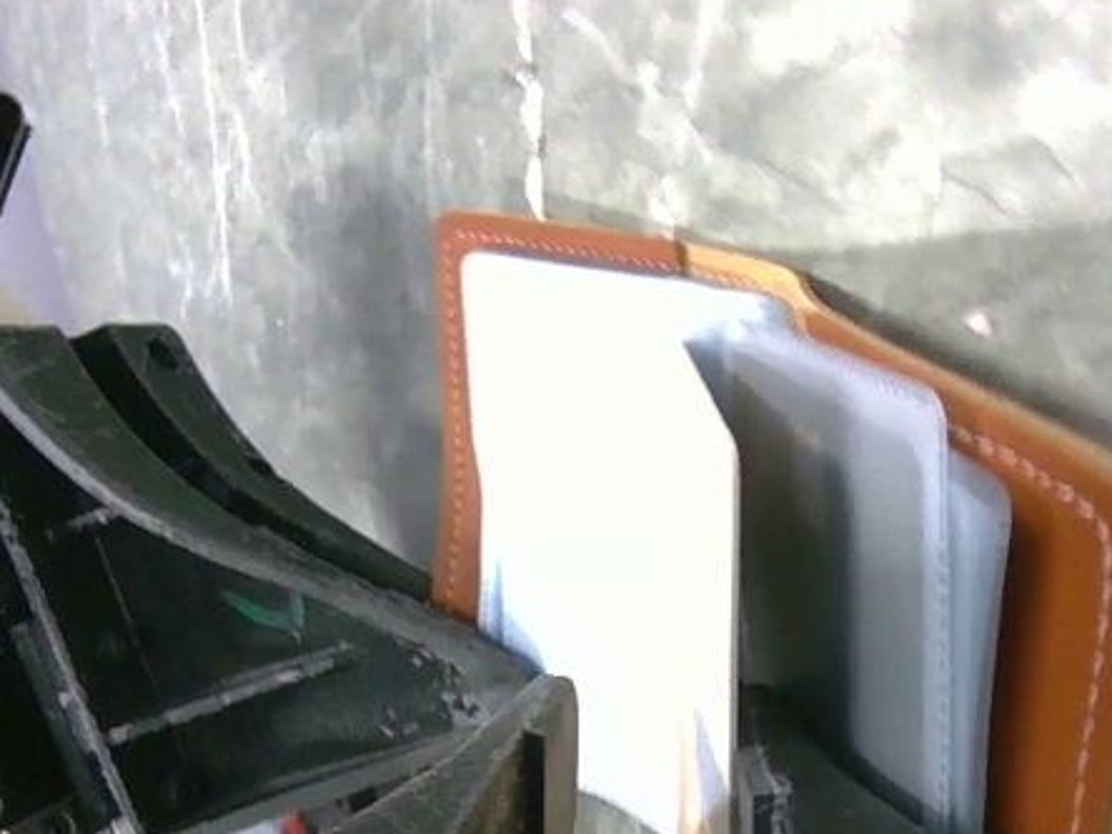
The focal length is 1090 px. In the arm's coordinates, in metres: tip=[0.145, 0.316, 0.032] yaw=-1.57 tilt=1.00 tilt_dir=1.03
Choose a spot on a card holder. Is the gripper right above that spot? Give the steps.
Card holder: pixel (1090, 554)
Spot straight below the gripper: (696, 692)
Gap right in the picture ~ 0.051 m
Gap up in the picture ~ 0.036 m
Picture right, in the arm's axes = (cos(yaw), sin(yaw)) = (cos(-1.57), sin(-1.57)) = (0.001, -1.000)
Picture up, in the arm's axes = (-sin(yaw), cos(yaw)) = (1.000, 0.001)
Move = gap right * picture right + gap up * picture up = 0.051 * (0.001, -1.000) + 0.036 * (1.000, 0.001) = (0.036, -0.051) m
New position = tip + move = (0.145, 0.316) + (0.036, -0.051) = (0.181, 0.265) m
Length of the move = sqrt(0.036**2 + (-0.051)**2) = 0.062 m
Lined up (within 0.02 m)? 0.062 >= 0.02, so no
